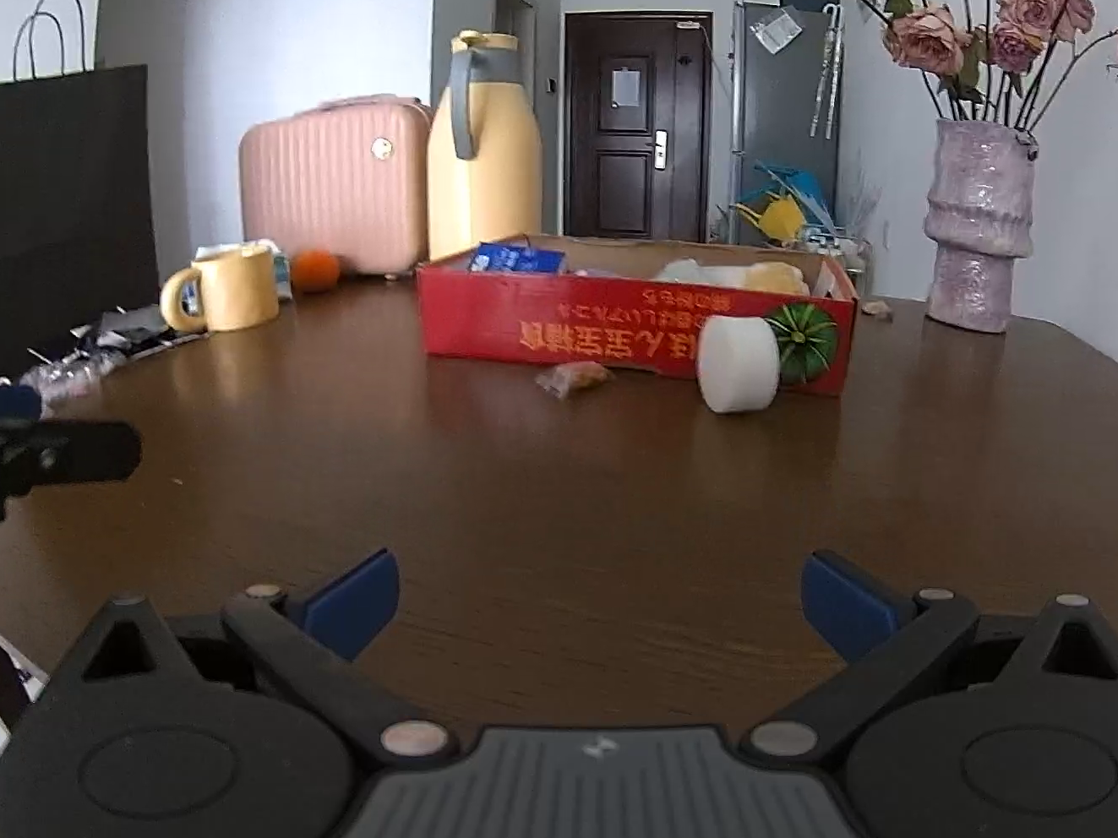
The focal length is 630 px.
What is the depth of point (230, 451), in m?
0.32
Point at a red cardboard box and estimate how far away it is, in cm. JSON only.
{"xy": [626, 320], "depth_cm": 42.9}
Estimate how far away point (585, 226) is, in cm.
492.1
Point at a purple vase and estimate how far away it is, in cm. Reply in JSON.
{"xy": [978, 221], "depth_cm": 56.9}
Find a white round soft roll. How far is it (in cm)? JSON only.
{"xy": [738, 350], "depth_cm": 35.4}
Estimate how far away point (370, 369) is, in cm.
45.4
